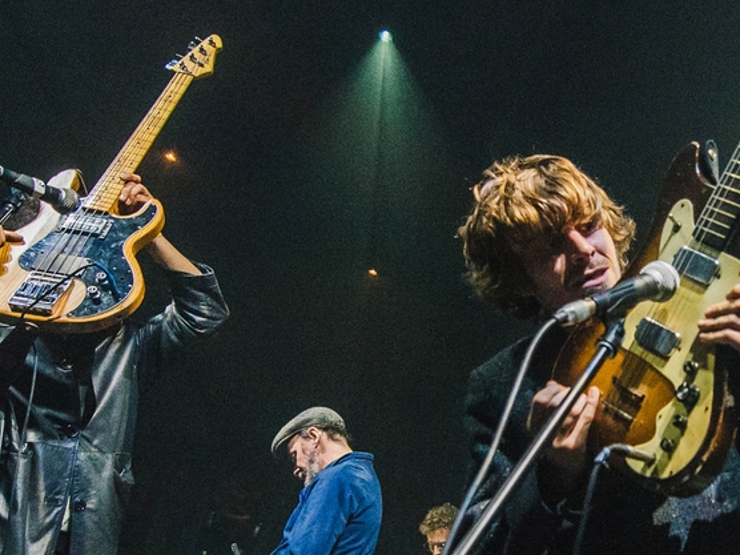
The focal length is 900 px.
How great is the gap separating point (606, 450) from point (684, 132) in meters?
9.84

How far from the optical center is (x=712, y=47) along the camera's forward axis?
387 inches

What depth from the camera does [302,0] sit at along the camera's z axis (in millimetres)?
8762

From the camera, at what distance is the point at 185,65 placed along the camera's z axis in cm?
368

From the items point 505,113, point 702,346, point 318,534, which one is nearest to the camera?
point 702,346

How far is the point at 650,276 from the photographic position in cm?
144

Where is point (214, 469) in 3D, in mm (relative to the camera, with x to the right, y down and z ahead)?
(-1621, 2112, 9998)

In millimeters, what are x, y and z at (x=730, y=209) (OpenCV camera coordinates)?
(621, -115, 1477)

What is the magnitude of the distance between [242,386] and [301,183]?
231 cm

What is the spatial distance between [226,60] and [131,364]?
5.81 metres

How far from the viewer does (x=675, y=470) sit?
4.34 feet

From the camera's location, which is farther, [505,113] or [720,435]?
[505,113]

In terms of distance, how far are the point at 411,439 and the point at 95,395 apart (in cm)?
915

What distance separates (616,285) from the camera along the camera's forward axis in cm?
146

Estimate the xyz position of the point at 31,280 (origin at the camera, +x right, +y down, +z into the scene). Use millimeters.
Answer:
(-946, 17, 2735)

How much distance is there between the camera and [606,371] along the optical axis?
1.47 metres

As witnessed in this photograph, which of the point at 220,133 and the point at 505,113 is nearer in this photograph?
the point at 220,133

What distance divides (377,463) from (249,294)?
10.3ft

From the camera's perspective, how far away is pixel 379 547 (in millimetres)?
11382

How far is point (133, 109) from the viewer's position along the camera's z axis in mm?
7738

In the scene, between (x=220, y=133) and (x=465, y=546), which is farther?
(x=220, y=133)

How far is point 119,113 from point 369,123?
11.4 ft

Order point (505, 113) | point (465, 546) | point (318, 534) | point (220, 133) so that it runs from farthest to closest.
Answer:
point (505, 113) > point (220, 133) > point (318, 534) > point (465, 546)
